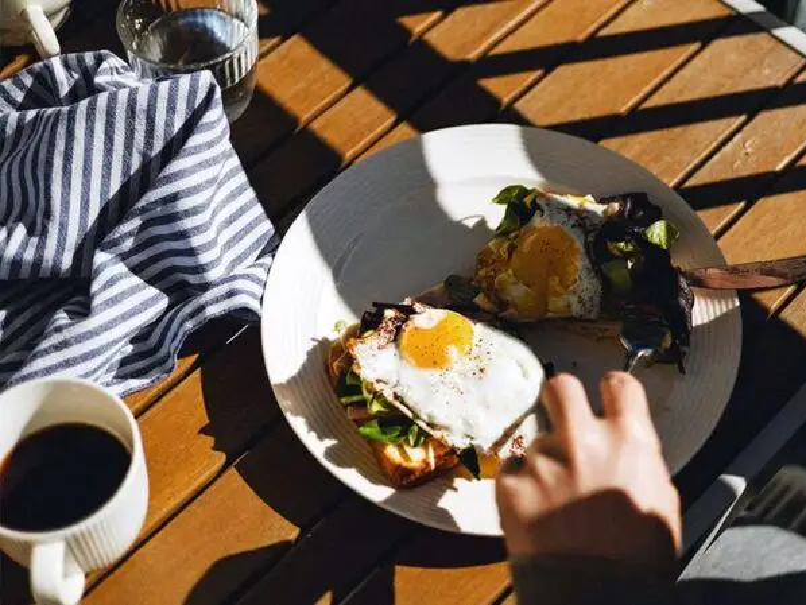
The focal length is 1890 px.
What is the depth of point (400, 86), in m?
1.193
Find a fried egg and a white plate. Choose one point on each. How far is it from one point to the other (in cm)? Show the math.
Fried egg: at (454, 377), depth: about 103.1 cm
White plate: at (436, 241), depth: about 110.8 cm
Difference across the image: about 7.8 cm
Depth difference = 110.8 - 103.1 = 7.7 cm
Straight-line distance = sqrt(difference across the image^2 + depth difference^2) = sqrt(7.8^2 + 7.7^2) = 11.0 cm
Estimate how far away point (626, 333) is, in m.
1.059
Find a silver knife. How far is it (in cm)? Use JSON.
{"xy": [787, 270], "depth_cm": 109.3}
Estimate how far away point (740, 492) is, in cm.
105.2
